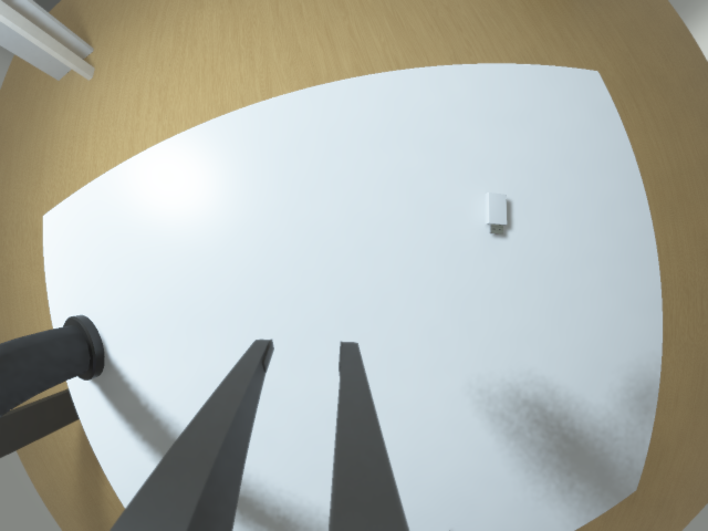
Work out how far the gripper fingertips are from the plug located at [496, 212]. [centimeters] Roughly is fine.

About 22 centimeters.

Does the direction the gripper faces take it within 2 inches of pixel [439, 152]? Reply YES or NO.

NO.

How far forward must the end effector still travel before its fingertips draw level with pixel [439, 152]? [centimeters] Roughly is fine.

About 19 centimeters.

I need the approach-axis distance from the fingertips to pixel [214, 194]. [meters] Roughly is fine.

About 0.18 meters.

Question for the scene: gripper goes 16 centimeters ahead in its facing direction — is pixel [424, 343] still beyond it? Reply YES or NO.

NO.

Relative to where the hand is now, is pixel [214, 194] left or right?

Left.

